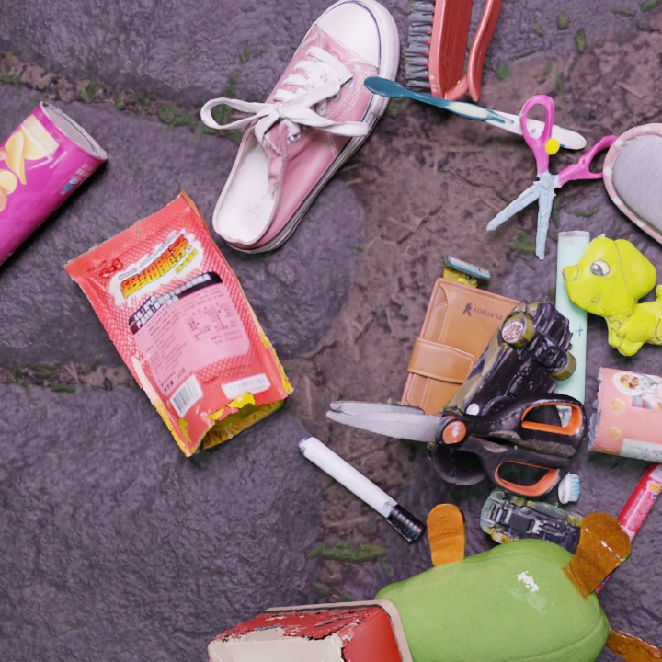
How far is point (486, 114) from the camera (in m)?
0.678
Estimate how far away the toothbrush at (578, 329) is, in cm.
69.2
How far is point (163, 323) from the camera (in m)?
0.684
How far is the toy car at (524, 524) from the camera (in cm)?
68.7
